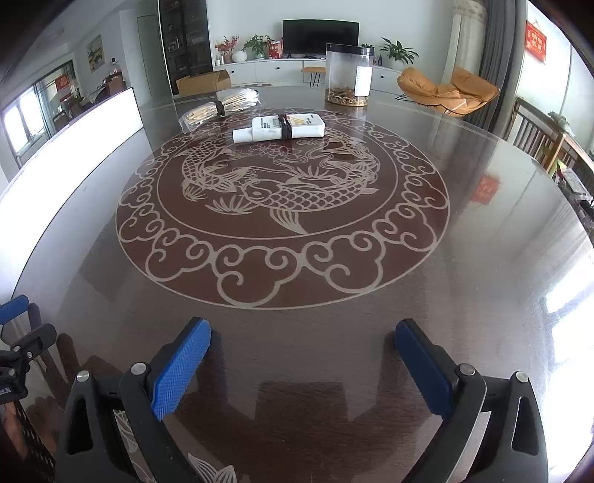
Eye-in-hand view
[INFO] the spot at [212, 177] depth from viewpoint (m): 0.201
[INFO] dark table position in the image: [297, 289]
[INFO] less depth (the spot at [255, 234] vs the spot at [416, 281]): spot at [416, 281]
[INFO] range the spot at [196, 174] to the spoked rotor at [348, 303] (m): no spoked rotor in view
